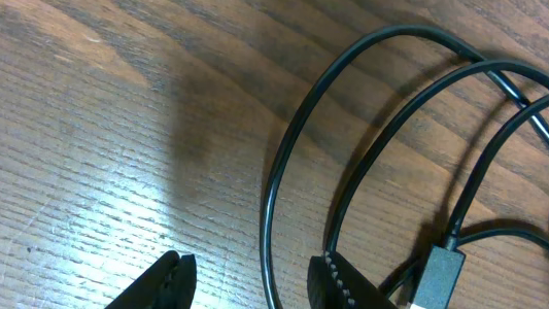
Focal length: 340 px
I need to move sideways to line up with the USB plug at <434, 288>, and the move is 7.7 cm right.
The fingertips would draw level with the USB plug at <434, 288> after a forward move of 3.1 cm.
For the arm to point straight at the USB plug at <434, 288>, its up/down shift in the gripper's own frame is 4.2 cm down.
